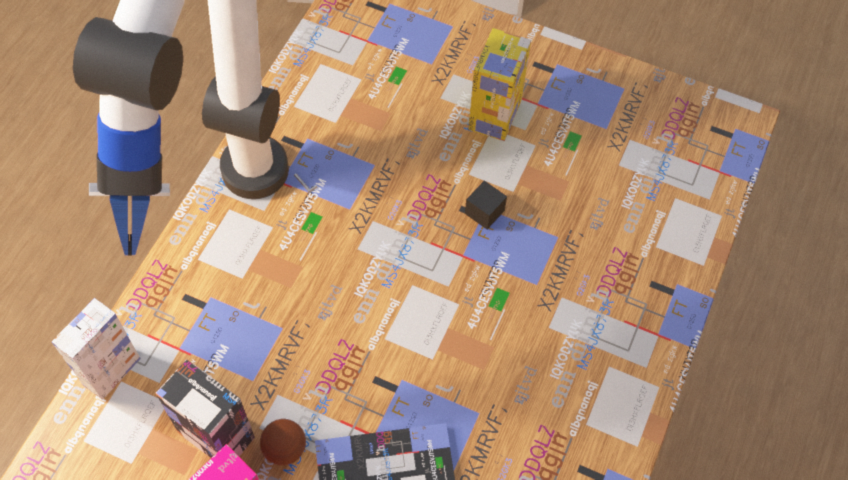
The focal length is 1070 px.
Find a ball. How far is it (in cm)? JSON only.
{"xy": [282, 442], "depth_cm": 151.8}
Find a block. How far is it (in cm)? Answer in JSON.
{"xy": [485, 204], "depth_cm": 173.3}
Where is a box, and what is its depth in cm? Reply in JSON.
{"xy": [205, 411], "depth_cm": 143.2}
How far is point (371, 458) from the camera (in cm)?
156.4
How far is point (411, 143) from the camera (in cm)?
184.4
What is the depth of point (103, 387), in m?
1.591
